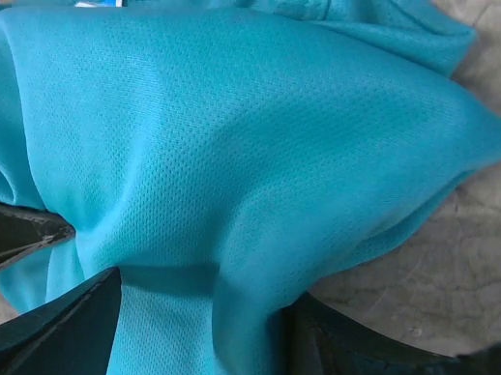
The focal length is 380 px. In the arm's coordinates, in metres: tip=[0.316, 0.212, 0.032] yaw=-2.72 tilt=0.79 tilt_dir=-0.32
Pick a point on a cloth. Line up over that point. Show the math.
Cloth: at (232, 155)
Where the gripper would land: (191, 277)
Offset right in the image ≈ 0.026 m
Offset up in the image ≈ 0.052 m
Image right, in the arm's axes = (cos(yaw), sin(yaw)) = (cos(-2.72), sin(-2.72)) = (-0.912, -0.409)
Image up, in the arm's axes = (-sin(yaw), cos(yaw)) = (0.409, -0.912)
Move = offset right × image right + offset up × image up = 0.026 × (-0.912, -0.409) + 0.052 × (0.409, -0.912) = (-0.002, -0.058) m
New position = tip + move = (0.316, 0.212) + (-0.002, -0.058) = (0.314, 0.154) m
Length of the move = √((-0.002)² + (-0.058)²) = 0.058 m
Lined up already (within 0.02 m)? 0.058 ≥ 0.02, so no
